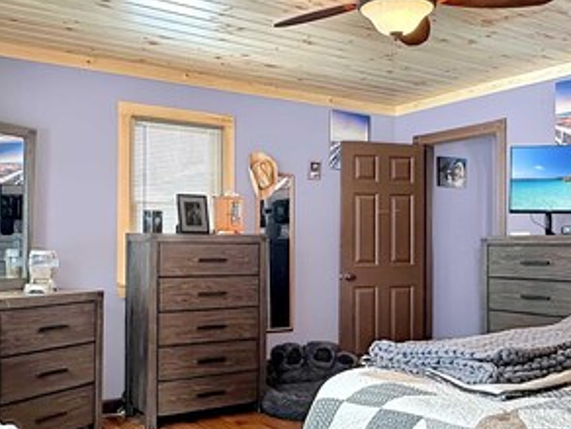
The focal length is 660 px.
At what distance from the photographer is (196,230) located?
13.6 ft

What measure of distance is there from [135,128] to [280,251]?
1.38 meters

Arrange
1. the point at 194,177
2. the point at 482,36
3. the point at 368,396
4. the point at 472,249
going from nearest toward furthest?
the point at 368,396
the point at 482,36
the point at 194,177
the point at 472,249

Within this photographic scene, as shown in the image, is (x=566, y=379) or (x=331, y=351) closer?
(x=566, y=379)

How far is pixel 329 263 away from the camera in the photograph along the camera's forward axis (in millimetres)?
5084

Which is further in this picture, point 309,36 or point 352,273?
point 352,273

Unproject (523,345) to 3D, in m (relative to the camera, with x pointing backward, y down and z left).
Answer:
(-2.00, 0.40, -0.72)

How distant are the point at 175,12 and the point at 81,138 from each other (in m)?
1.17

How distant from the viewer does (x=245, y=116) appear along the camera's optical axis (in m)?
4.74

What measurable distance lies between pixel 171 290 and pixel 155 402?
2.13ft

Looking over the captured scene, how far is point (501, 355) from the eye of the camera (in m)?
1.87

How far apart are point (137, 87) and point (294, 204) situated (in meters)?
1.42

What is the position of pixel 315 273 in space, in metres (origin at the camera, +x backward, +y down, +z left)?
(-5.02, 0.45, -0.23)

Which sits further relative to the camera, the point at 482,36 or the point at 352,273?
the point at 352,273

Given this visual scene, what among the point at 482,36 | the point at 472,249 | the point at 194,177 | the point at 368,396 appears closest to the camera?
the point at 368,396

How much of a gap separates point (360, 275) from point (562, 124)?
1.75 metres

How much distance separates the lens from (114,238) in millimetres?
4179

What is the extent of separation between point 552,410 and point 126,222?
3.15m

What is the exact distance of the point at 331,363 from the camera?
4.68m

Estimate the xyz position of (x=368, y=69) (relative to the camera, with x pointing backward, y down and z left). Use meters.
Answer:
(-4.36, -0.94, -0.54)

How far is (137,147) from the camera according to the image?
434cm

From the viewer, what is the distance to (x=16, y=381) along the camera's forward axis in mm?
3237

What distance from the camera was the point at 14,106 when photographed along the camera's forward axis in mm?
3855
